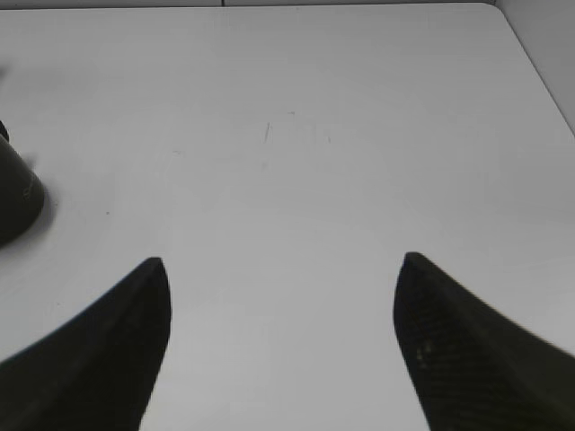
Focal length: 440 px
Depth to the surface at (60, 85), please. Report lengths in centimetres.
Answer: 51.8
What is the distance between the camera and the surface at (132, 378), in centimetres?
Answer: 9.3
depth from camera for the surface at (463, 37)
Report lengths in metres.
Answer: 0.570
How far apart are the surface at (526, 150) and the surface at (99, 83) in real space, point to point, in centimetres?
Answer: 47.4
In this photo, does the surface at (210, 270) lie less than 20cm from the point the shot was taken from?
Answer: no
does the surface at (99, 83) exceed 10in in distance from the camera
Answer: yes
